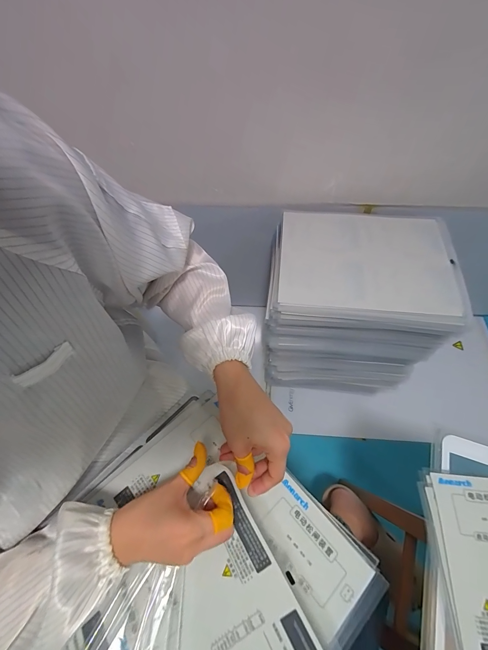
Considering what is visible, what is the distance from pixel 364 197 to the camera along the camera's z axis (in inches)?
29.46

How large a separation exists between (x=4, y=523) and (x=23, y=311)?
24.1 centimetres

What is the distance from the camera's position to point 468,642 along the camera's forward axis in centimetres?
30.4

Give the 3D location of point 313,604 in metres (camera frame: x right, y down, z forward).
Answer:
(0.072, 0.291, 0.299)

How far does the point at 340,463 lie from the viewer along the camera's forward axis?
3.055 ft

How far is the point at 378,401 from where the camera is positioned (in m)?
1.554

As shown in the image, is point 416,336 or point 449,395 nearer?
point 416,336

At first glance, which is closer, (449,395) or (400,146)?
(400,146)

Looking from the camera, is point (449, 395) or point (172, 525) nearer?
point (172, 525)

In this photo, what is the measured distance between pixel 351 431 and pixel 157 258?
1168mm

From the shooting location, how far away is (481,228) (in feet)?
3.083

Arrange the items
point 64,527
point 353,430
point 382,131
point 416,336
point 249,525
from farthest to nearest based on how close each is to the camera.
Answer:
1. point 353,430
2. point 416,336
3. point 382,131
4. point 249,525
5. point 64,527

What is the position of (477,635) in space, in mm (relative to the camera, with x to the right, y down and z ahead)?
(248, 331, 306)

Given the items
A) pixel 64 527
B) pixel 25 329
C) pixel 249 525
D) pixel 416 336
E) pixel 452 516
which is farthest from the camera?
pixel 416 336

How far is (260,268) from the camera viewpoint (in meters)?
0.997

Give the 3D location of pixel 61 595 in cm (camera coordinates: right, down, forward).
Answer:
(-15.0, 22.3, 23.7)

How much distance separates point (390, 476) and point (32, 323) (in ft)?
3.206

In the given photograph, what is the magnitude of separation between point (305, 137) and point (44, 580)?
2.320ft

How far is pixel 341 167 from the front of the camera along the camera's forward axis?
1.987 ft

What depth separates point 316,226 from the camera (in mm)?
718

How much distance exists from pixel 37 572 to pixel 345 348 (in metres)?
0.677

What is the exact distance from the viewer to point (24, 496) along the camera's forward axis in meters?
0.286

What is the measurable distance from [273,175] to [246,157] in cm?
8.1
